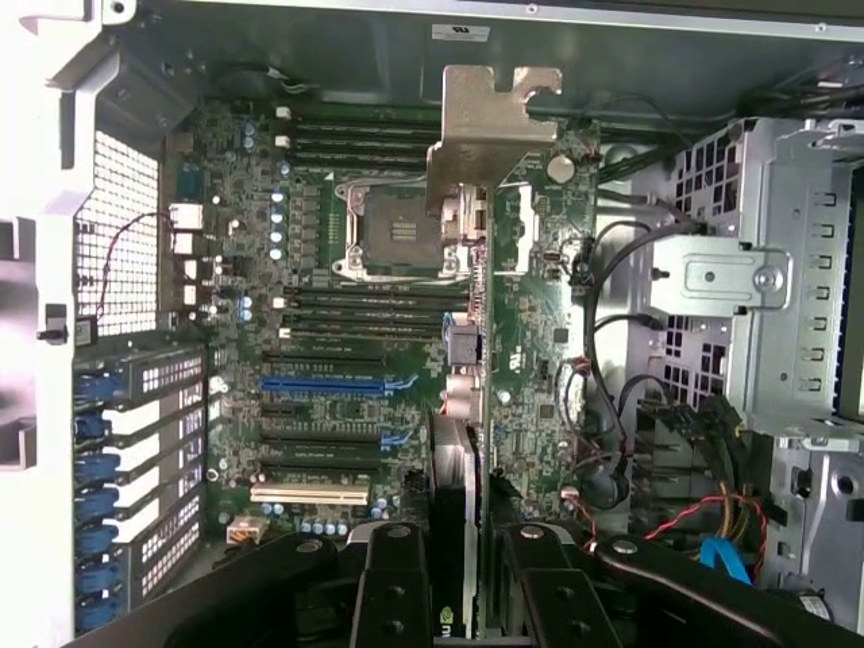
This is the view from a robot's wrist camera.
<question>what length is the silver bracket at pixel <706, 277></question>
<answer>8.4 centimeters</answer>
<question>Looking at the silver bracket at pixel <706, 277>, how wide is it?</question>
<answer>4.7 centimeters</answer>
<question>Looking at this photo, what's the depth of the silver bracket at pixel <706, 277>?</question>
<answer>32.1 centimeters</answer>
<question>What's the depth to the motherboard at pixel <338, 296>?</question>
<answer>39.3 centimeters</answer>
